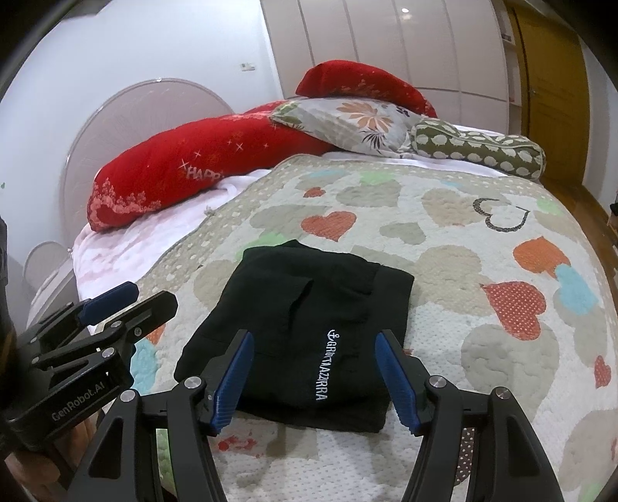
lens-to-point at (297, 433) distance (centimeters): 16.3
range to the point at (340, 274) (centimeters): 23.6
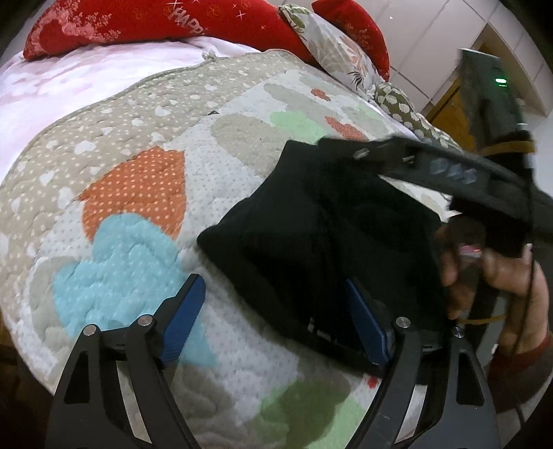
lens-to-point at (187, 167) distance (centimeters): 14.4
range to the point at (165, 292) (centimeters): 9.5
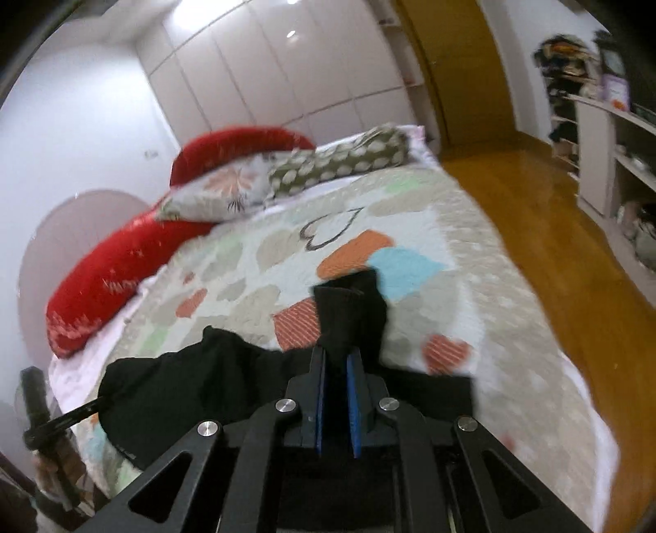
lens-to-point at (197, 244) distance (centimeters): 70.7
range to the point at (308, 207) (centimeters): 57.8
